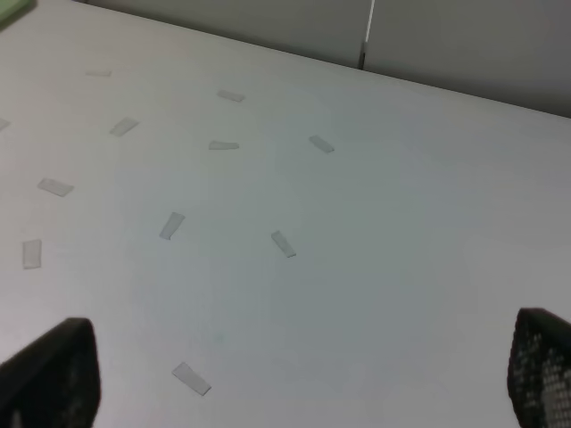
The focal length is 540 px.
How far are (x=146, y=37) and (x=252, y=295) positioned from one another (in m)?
0.416

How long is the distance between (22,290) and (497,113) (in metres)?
0.529

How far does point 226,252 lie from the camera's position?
470 millimetres

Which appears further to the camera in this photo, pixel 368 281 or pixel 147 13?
pixel 147 13

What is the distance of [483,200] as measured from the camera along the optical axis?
536mm

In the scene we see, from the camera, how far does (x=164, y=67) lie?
65.2 centimetres

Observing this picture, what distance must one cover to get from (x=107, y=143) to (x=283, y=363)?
0.975 ft

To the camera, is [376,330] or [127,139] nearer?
[376,330]

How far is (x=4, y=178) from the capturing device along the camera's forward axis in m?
0.511

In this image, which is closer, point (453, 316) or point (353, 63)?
point (453, 316)

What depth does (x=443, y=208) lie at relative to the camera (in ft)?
1.723

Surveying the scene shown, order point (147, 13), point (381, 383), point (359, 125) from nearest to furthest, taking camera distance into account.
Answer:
point (381, 383) → point (359, 125) → point (147, 13)

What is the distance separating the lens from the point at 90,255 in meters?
0.458

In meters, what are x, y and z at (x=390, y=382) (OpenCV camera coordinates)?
(0.075, 0.123, 0.400)

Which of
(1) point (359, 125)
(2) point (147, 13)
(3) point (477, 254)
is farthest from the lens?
(2) point (147, 13)

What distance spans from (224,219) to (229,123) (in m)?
0.140

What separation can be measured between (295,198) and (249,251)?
7.9 centimetres

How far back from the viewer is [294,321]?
0.428 m

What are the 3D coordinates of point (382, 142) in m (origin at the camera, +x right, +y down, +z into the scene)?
(0.102, -0.078, 0.586)

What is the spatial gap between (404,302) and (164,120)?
31.7 centimetres

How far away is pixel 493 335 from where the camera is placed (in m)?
0.433

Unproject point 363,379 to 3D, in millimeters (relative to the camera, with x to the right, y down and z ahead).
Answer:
(56, 121, 400)

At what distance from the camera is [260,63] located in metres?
0.674
